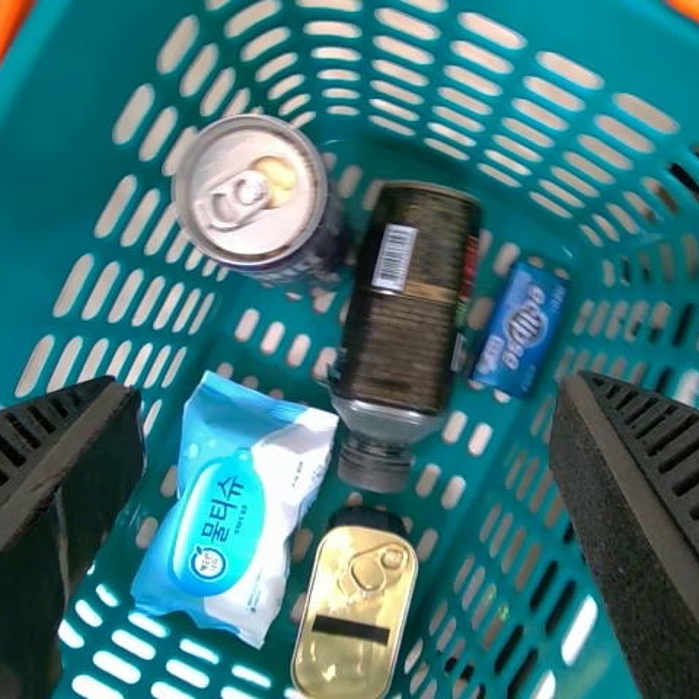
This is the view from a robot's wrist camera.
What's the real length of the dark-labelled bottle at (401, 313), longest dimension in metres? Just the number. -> 0.165
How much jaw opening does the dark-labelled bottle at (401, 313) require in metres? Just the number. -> 0.059
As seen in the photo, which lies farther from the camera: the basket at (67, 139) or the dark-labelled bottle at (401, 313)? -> dark-labelled bottle
